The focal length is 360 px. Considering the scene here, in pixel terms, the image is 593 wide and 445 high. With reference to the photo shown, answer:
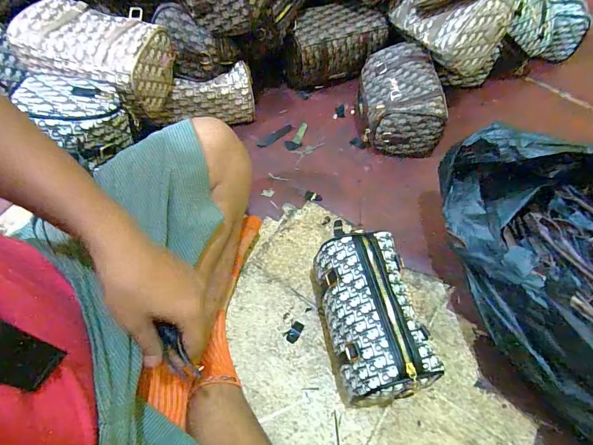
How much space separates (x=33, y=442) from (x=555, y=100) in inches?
46.32

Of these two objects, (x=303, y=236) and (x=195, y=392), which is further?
(x=303, y=236)

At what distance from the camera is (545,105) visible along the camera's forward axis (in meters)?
0.92

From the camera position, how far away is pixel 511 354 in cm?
55.3

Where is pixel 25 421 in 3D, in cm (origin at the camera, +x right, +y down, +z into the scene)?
(-18.9, 13.8, 24.9)

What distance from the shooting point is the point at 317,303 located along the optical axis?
1.988 feet

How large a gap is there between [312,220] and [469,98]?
58.7 cm

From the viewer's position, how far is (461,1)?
0.70 metres

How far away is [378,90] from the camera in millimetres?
787

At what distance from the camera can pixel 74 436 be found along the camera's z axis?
0.28 metres

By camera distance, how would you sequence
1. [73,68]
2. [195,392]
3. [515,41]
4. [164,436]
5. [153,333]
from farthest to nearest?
[515,41] → [73,68] → [195,392] → [164,436] → [153,333]

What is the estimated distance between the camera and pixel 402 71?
763 mm

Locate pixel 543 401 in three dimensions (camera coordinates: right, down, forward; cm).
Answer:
(36.2, 26.2, 52.5)

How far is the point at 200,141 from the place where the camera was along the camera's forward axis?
45.9 centimetres

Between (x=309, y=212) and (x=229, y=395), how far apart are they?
1.180 feet

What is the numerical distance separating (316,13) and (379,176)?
0.39 meters

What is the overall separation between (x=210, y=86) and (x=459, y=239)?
0.55 meters

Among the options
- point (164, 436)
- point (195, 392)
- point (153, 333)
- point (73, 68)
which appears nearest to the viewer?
point (153, 333)

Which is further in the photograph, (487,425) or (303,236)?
(303,236)

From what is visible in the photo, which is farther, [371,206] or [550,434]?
[371,206]

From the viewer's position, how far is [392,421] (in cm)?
52.8

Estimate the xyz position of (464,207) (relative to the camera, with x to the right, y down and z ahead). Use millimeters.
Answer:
(280, -24, 597)

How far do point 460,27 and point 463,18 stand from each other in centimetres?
1.9
